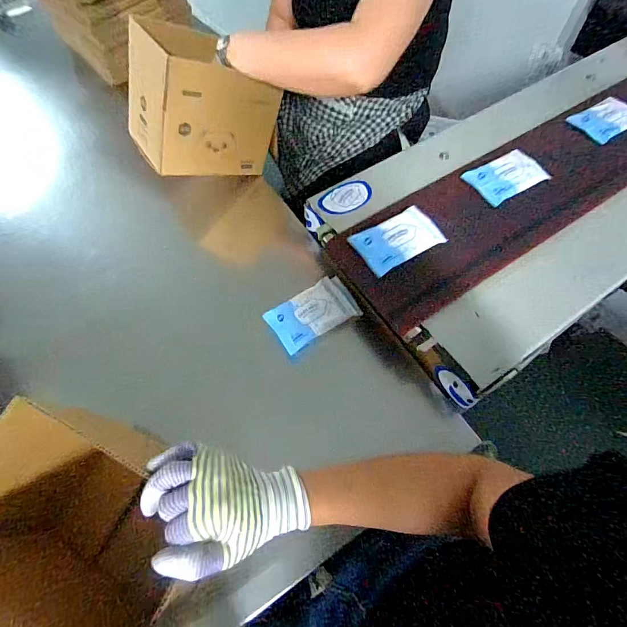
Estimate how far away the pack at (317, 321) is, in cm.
60.1
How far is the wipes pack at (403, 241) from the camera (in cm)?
58.1
